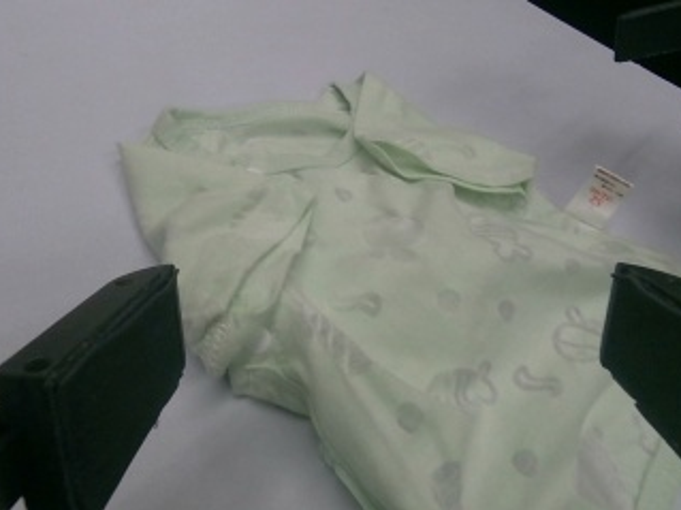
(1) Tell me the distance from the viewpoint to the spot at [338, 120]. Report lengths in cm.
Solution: 24.5cm
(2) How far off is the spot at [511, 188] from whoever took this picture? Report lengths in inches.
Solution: 9.2in
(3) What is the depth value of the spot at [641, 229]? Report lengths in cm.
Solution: 26.0cm
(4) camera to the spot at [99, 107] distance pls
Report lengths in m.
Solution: 0.219m
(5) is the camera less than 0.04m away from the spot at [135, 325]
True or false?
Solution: False
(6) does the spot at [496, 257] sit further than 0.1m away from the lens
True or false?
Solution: True
